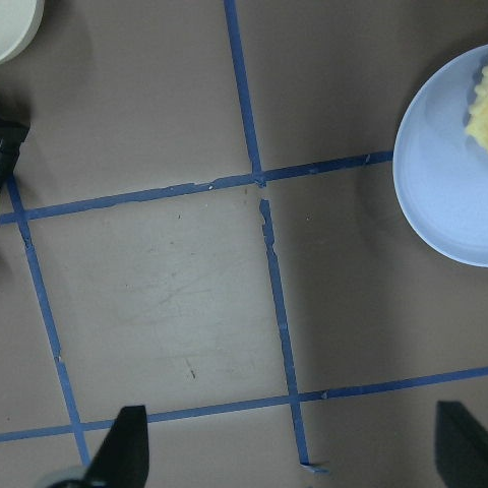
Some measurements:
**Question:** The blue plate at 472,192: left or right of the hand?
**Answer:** Confirmed: right.

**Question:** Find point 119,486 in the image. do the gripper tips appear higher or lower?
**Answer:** In the image, the gripper tips appear higher than point 119,486.

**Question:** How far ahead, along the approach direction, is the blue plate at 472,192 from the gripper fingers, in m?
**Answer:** It's 0.297 meters.

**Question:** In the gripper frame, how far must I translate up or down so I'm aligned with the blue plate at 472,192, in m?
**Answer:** The gripper should go 0.077 meters up.

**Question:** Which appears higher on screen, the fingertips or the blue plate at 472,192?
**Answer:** In the picture, the blue plate at 472,192 appears higher than the fingertips.

